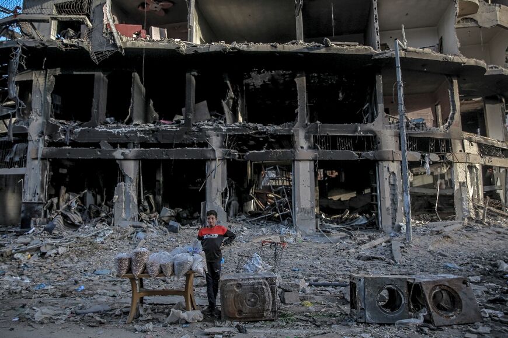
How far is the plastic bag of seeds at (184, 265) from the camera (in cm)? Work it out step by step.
Edges: (182, 253), (182, 276)
True size ≈ 31.9 cm
Size in the image = 276 - 253 = 23 px
Focal length ≈ 340 px
Depth = focal length × true size / size in the image = 340 × 31.9 / 23 = 471.6 cm
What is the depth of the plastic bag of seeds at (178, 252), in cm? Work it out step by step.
Edges: (170, 253), (185, 248)
True size ≈ 25.6 cm
Size in the image = √((185 - 170)² + (253 - 248)²) = 16 px
Depth = focal length × true size / size in the image = 340 × 25.6 / 16 = 544.0 cm
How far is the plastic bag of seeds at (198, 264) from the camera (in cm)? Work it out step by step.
Edges: (197, 253), (198, 275)
True size ≈ 29.8 cm
Size in the image = √((198 - 197)² + (275 - 253)²) = 22 px
Depth = focal length × true size / size in the image = 340 × 29.8 / 22 = 460.5 cm
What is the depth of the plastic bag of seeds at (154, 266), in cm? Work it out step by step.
Edges: (153, 252), (153, 277)
True size ≈ 34.5 cm
Size in the image = 277 - 252 = 25 px
Depth = focal length × true size / size in the image = 340 × 34.5 / 25 = 469.2 cm
